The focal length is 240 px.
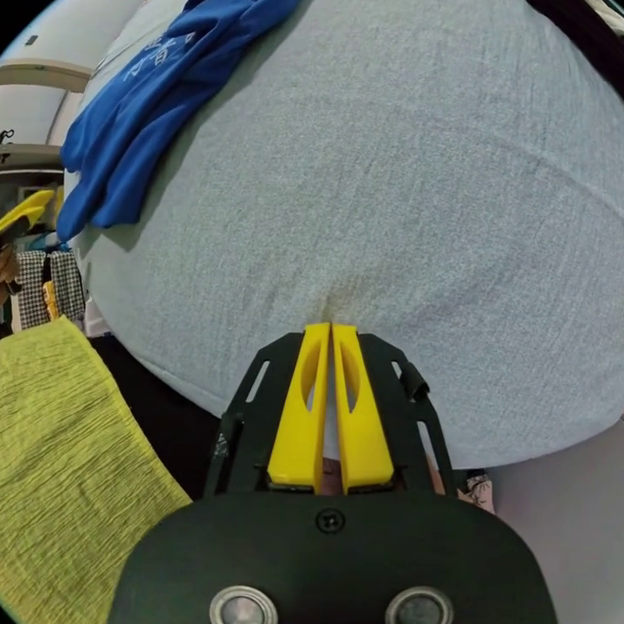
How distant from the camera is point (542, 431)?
0.133m

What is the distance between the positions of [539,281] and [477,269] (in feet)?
0.171

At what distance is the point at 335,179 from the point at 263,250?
0.249 feet

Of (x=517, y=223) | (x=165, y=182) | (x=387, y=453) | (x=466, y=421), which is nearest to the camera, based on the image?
(x=387, y=453)

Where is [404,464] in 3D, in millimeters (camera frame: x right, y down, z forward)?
(25, 42, 55)

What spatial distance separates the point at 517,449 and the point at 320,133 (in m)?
0.315

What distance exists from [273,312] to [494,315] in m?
0.168

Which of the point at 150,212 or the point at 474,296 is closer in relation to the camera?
the point at 474,296

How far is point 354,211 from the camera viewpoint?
15.9 cm

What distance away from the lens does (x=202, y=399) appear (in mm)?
240

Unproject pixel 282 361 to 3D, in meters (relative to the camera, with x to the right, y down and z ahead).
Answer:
(-0.012, 0.020, 0.096)

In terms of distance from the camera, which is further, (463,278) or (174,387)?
(174,387)

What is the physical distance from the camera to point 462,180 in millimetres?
131

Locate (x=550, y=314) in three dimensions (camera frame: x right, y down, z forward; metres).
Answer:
(0.175, -0.004, 0.123)

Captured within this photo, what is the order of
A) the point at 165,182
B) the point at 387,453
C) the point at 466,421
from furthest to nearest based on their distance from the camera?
the point at 165,182 > the point at 466,421 > the point at 387,453

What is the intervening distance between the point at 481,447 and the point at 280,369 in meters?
0.196

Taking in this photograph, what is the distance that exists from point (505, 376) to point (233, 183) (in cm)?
26.8

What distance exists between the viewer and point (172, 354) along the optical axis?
0.242 m

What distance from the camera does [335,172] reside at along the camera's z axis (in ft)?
0.518

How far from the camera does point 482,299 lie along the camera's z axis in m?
0.141

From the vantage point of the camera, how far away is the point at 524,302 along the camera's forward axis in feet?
0.425

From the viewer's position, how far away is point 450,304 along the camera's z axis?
14.9 cm

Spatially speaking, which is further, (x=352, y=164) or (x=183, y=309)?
(x=183, y=309)
